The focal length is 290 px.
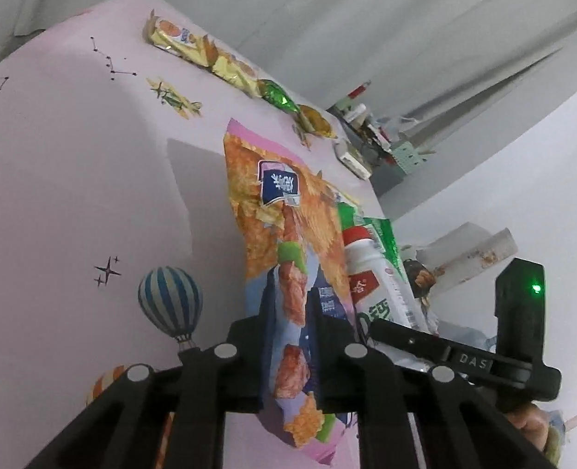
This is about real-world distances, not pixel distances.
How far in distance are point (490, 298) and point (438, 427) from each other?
187.2 cm

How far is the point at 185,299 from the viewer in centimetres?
16.2

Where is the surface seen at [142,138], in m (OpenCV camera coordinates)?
(-0.117, -0.076, 0.197)

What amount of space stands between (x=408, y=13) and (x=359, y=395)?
3.942 ft

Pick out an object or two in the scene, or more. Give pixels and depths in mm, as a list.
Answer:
- chip bag (286,221): 138 mm

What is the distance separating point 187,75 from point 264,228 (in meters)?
0.265

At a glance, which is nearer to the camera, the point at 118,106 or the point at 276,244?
the point at 276,244

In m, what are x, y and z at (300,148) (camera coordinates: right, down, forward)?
(0.019, -0.129, 0.413)

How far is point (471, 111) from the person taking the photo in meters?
1.280

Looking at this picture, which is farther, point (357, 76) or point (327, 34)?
point (357, 76)

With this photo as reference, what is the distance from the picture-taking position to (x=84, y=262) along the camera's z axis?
124 mm

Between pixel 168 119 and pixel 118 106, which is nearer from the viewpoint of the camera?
pixel 118 106

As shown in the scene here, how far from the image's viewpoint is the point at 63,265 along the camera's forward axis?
11.3 cm

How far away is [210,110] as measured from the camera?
0.289 m

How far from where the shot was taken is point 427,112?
135.5 cm

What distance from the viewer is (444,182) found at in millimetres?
1345

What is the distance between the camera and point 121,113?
0.190 m

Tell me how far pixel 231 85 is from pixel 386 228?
0.293m
